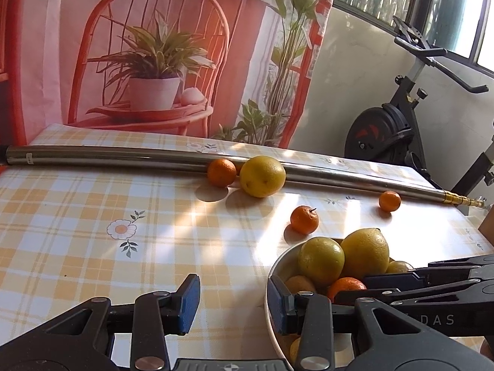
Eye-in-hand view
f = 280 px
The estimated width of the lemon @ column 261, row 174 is 5.9 cm.
